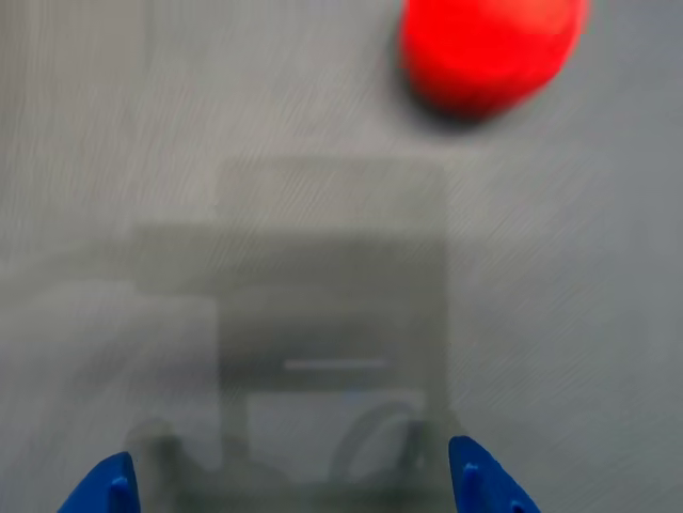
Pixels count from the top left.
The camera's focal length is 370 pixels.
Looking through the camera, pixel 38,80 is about 10.3 centimetres away.
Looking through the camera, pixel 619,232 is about 11.2 centimetres away.
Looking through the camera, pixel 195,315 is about 10.4 centimetres away.
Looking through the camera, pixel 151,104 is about 10.5 centimetres away.
